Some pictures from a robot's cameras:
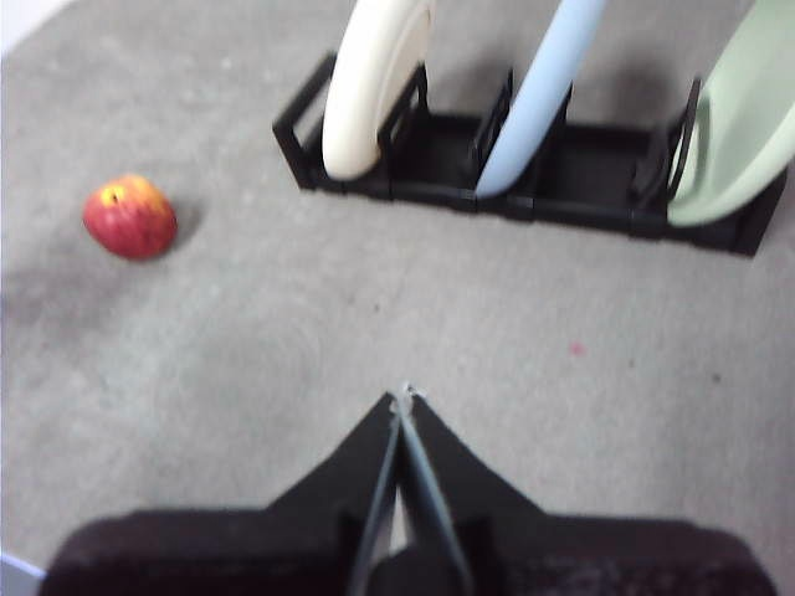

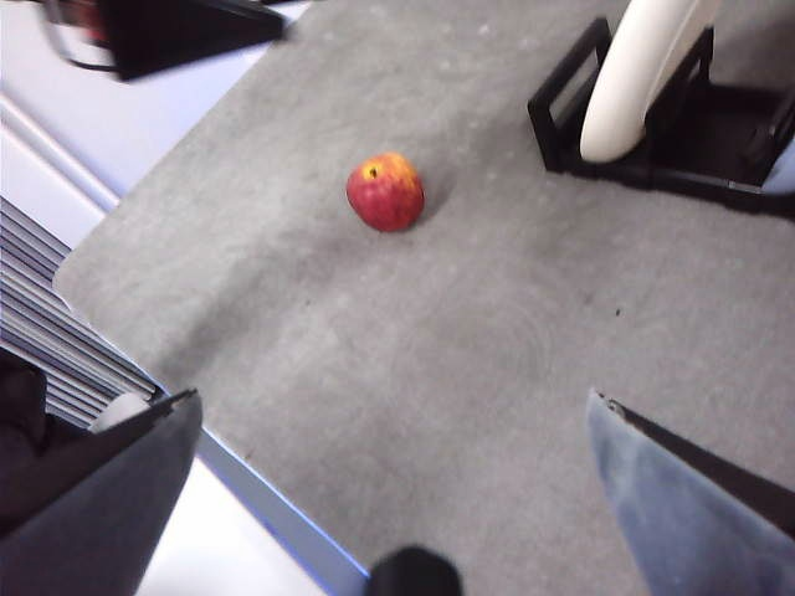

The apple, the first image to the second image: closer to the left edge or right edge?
right edge
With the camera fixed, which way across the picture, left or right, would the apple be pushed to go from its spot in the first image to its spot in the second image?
right
